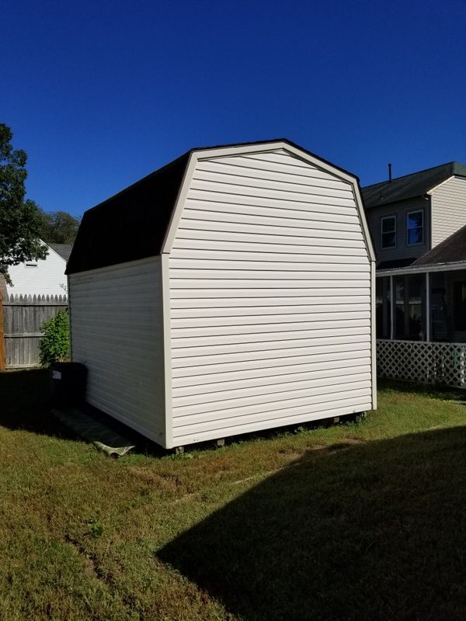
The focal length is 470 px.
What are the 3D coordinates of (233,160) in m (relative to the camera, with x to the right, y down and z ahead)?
(0.01, -2.05, 6.35)

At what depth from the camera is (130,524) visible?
404cm

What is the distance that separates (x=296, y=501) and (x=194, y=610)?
164 centimetres

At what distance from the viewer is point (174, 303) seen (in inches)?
230

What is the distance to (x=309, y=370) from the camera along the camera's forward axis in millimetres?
7062

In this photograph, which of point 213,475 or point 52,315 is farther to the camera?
point 52,315

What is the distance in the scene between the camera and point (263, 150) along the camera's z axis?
260 inches

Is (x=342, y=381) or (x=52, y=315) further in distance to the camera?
(x=52, y=315)

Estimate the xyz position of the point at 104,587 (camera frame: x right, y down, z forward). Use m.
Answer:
(-0.87, 1.87, 3.15)

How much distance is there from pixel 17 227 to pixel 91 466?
75.9ft

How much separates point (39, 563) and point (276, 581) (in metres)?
1.78

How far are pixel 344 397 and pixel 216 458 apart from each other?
2.63 meters

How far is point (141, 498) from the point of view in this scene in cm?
458

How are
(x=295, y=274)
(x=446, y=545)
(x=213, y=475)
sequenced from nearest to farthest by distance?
1. (x=446, y=545)
2. (x=213, y=475)
3. (x=295, y=274)

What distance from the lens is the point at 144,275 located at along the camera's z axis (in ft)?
20.7

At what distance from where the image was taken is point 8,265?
26859 millimetres

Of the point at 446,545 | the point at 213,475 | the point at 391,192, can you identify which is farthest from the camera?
the point at 391,192

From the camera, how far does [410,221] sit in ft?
64.3

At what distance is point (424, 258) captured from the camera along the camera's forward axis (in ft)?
53.1

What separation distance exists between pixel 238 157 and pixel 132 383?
3.56 metres

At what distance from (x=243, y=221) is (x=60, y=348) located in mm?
8854

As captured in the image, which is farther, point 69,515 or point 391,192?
point 391,192

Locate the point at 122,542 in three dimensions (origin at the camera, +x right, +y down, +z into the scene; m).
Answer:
(-0.89, 1.86, 3.74)
